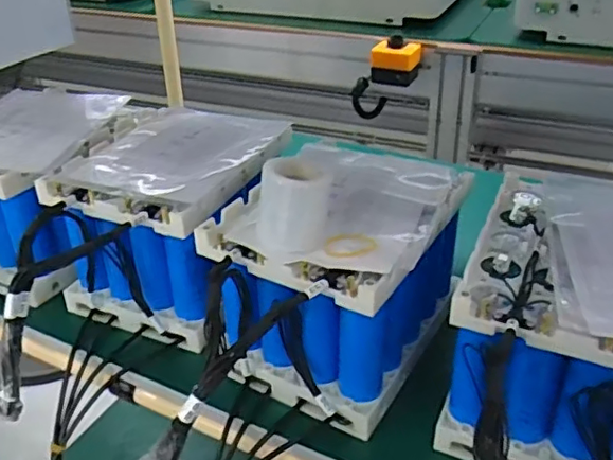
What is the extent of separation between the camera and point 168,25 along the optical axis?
108.2cm

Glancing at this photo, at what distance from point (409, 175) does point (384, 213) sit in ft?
0.231

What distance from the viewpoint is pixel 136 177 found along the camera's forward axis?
62.4 centimetres

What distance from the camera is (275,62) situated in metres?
1.287

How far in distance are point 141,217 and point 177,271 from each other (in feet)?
0.246

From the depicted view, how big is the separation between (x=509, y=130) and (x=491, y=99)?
0.390 feet

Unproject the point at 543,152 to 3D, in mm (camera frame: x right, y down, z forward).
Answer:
(671, -220, 1778)

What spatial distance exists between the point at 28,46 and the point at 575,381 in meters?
0.795

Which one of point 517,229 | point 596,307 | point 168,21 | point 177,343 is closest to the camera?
point 596,307

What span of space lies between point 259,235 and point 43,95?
45.4 cm

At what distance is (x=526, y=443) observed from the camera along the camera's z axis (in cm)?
51.6

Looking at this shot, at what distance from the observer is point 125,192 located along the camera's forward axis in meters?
0.604

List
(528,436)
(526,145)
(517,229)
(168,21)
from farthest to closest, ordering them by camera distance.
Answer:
(526,145) → (168,21) → (517,229) → (528,436)

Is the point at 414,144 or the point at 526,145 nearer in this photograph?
the point at 414,144

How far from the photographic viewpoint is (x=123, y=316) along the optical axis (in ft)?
2.220

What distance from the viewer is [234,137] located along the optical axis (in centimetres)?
69.5

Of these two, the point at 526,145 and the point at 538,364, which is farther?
the point at 526,145

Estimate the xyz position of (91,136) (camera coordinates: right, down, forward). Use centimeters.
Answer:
(-24.6, -10.7, 71.9)

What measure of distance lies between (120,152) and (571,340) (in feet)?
1.565

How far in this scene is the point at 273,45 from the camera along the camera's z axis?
1283 millimetres

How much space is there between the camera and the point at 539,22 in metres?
1.062

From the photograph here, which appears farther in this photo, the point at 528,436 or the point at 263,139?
the point at 263,139

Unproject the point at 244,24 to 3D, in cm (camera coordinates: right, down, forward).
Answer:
(-13.4, -43.8, 134.0)
